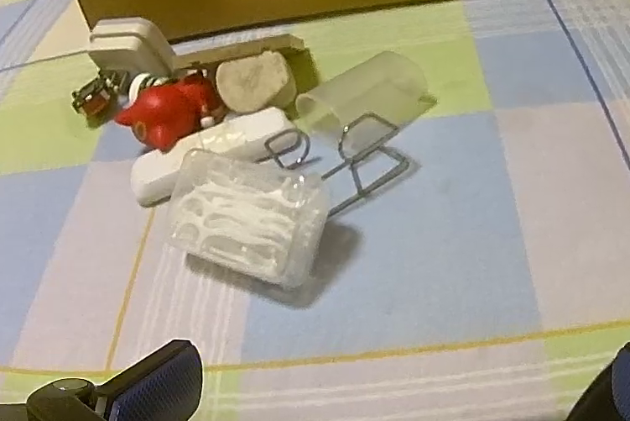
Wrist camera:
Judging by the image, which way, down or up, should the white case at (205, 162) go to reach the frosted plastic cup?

Up.

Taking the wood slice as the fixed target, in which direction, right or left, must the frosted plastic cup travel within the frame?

Left.

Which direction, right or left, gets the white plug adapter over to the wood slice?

Right.

